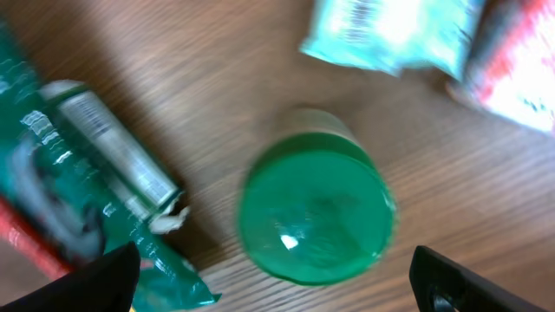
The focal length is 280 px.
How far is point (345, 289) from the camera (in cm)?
23.3
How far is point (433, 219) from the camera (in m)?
0.205
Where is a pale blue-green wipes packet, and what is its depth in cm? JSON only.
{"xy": [388, 35], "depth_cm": 14.0}
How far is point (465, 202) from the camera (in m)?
0.199
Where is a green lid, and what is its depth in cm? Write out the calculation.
Position in the image: (316, 212)
Endpoints: (243, 192), (391, 226)
Apparent size = √((391 − 243)² + (226 − 192)²) = 152 px
True size ≈ 5.8 cm
Depth = focal length × true size / apparent size = 280 × 5.8 / 152 = 10.7 cm
